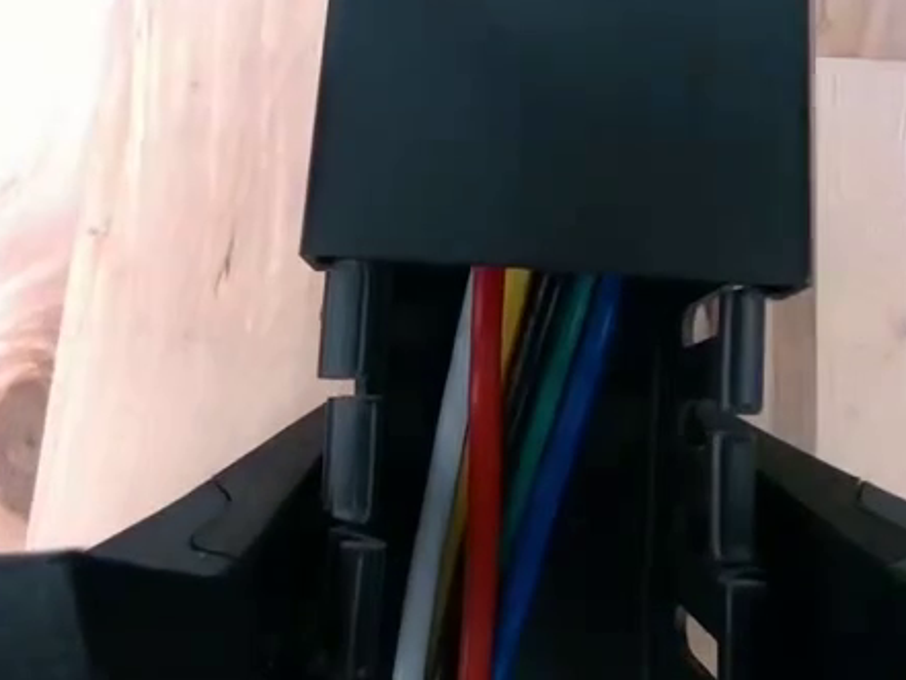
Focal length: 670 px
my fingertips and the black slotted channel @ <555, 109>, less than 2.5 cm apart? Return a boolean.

false

